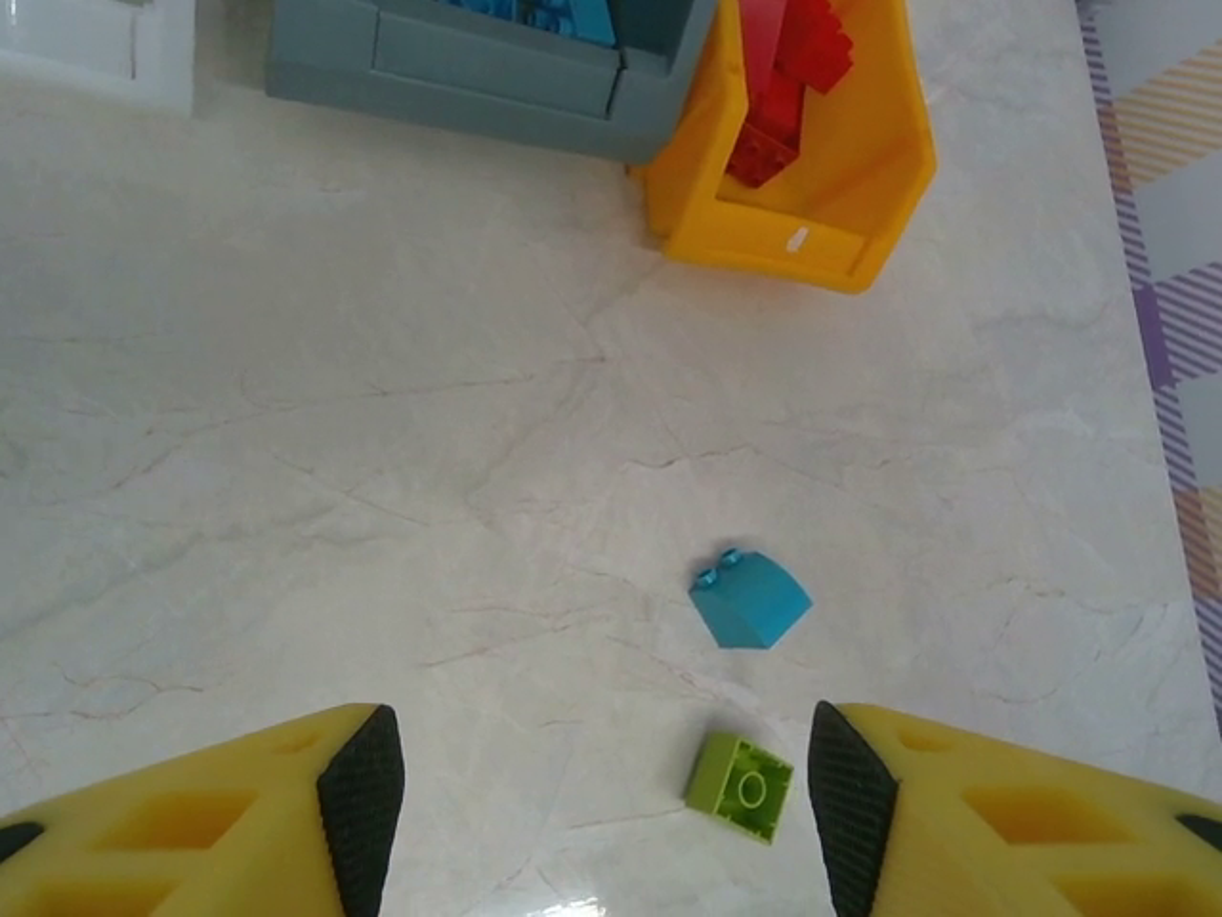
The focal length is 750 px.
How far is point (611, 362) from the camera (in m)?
0.33
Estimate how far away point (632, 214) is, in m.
0.35
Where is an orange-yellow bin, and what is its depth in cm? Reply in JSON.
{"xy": [812, 247], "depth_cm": 34.5}
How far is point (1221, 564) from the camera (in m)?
0.58
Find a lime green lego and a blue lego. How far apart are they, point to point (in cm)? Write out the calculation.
Lime green lego: pixel (739, 782), depth ≈ 29.0 cm
Blue lego: pixel (745, 597), depth ≈ 30.5 cm
Offset in the image plane ≈ 7.0 cm
Depth offset = 30.5 - 29.0 = 1.5 cm
Distance = sqrt(offset in the image plane^2 + depth offset^2) = sqrt(7.0^2 + 1.5^2) = 7.2 cm
